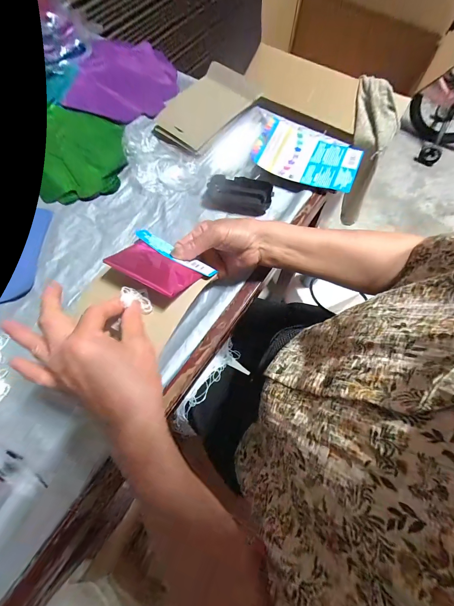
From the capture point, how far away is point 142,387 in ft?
0.694

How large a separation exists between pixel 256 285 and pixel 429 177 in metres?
1.719

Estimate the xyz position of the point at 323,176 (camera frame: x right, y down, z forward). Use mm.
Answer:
(168, -222, 469)

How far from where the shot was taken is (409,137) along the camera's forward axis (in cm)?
163.4

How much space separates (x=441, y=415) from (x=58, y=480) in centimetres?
40.0

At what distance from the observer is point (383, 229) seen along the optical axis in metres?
1.369

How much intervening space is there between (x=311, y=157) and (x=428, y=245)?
27.4cm

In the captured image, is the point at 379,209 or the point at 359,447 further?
the point at 379,209

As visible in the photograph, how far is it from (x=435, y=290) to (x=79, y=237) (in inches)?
19.30

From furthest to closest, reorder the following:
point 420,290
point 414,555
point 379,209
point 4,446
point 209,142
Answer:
point 379,209 → point 209,142 → point 4,446 → point 420,290 → point 414,555

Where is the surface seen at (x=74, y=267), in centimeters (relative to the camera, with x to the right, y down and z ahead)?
(-24.5, -5.8, 43.0)

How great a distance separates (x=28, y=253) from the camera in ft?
1.434

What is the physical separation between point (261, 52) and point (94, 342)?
46.44 inches

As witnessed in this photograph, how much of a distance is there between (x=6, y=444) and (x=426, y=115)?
2381 mm

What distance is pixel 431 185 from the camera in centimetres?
150.6

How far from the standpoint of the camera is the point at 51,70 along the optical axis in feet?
1.935

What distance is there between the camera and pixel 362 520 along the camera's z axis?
6.35 inches

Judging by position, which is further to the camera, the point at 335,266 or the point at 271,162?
the point at 271,162

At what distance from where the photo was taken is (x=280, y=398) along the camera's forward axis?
0.302 meters

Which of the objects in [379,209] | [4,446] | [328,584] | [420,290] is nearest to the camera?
[328,584]

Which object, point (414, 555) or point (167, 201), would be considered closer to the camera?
point (414, 555)

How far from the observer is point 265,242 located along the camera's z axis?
1.156 feet

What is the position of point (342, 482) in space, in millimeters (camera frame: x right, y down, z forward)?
(78, 121, 181)
